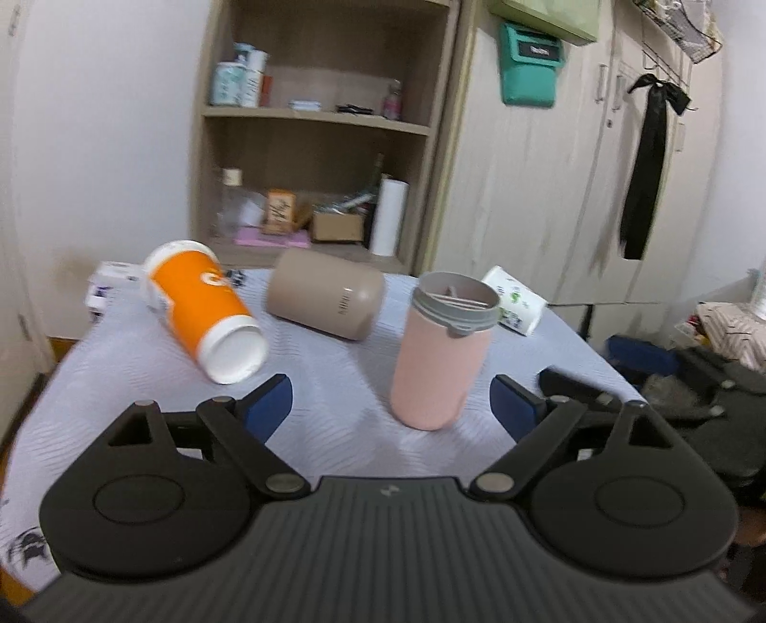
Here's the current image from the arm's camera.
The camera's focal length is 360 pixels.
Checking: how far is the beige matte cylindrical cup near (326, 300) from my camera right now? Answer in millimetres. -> approx. 326 millimetres
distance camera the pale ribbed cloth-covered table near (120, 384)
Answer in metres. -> approx. 0.230 metres
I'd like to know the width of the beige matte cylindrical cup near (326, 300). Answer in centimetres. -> approx. 7.4 centimetres
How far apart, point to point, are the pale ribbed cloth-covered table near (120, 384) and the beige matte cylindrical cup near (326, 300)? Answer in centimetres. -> approx. 20.5 centimetres
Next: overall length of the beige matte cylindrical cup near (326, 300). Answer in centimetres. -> approx. 11.1 centimetres
